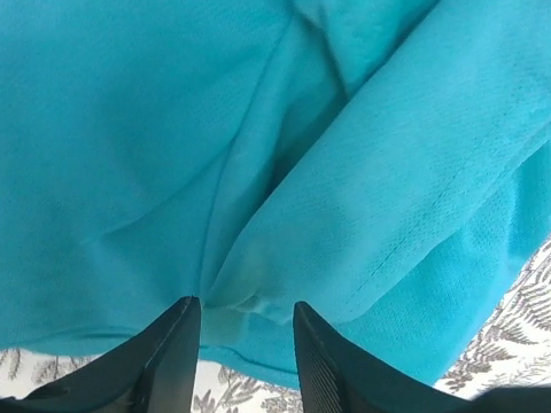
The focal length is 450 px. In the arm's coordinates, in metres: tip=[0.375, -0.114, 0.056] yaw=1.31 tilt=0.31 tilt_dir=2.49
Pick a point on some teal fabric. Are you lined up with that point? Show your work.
Teal fabric: at (359, 146)
Where the gripper would land: (239, 289)
Error right in the picture ~ 0.035 m
Error up in the picture ~ 0.052 m
Picture right, in the arm's axes = (cos(yaw), sin(yaw)) = (cos(1.31), sin(1.31)) = (0.258, 0.966)
Picture up, in the arm's axes = (-sin(yaw), cos(yaw)) = (-0.966, 0.258)
Move = error right * picture right + error up * picture up = 0.035 * (0.258, 0.966) + 0.052 * (-0.966, 0.258) = (-0.041, 0.047) m
New position = tip + move = (0.375, -0.114) + (-0.041, 0.047) = (0.334, -0.067) m
Length of the move = sqrt((-0.041)**2 + 0.047**2) = 0.062 m
Lined up (within 0.02 m)? 0.062 >= 0.02, so no
